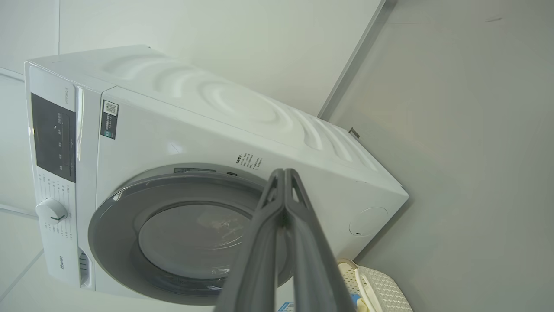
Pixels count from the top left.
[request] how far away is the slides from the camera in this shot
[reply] This photo doesn't show any slides.
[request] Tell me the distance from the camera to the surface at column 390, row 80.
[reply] roughly 81.4 centimetres
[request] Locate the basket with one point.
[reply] column 384, row 287
